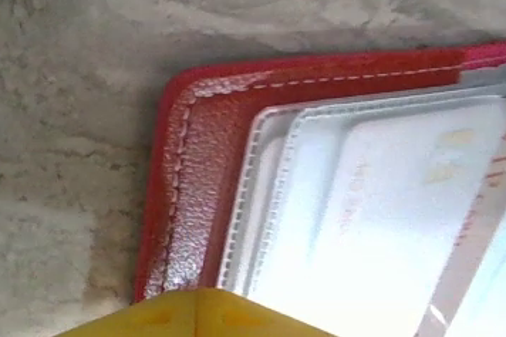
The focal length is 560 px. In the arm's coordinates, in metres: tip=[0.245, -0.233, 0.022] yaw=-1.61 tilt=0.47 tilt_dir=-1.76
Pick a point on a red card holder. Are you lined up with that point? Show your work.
Red card holder: pixel (211, 103)
Spot straight below the gripper: (176, 289)
Offset right in the picture ≈ 0.006 m
Offset up in the picture ≈ 0.036 m
Picture right, in the arm's axes = (cos(yaw), sin(yaw)) = (cos(-1.61), sin(-1.61)) = (-0.039, -0.999)
Picture up, in the arm's axes = (-sin(yaw), cos(yaw)) = (0.999, -0.039)
Move = offset right * picture right + offset up * picture up = 0.006 * (-0.039, -0.999) + 0.036 * (0.999, -0.039) = (0.036, -0.007) m
Goal = tip + move = (0.245, -0.233) + (0.036, -0.007) = (0.281, -0.240) m
Distance to move = sqrt(0.036^2 + (-0.007)^2) = 0.037 m
Lined up (within 0.02 m)? 0.037 >= 0.02, so no
